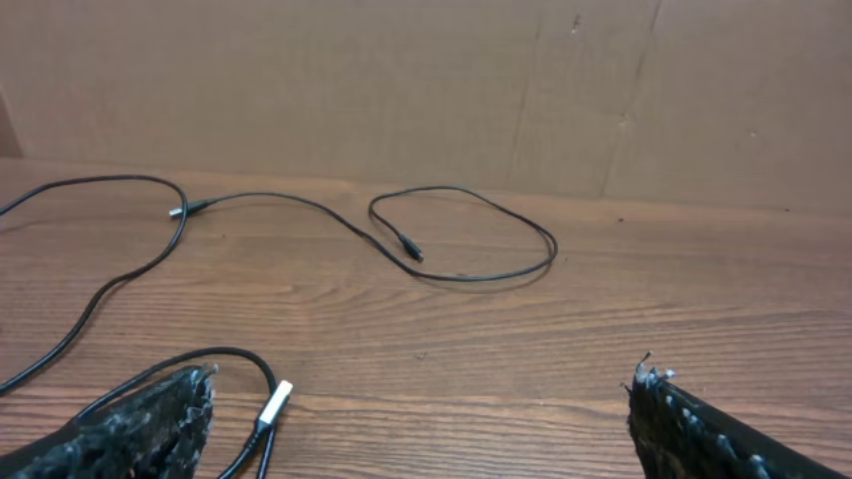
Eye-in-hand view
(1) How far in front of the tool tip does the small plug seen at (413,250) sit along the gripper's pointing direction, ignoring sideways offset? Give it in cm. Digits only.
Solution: 33
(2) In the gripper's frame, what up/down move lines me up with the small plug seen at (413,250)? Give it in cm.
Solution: down by 14
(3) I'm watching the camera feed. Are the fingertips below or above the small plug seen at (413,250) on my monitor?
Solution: below
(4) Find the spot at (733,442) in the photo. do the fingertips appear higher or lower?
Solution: higher
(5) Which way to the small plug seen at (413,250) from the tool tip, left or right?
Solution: left
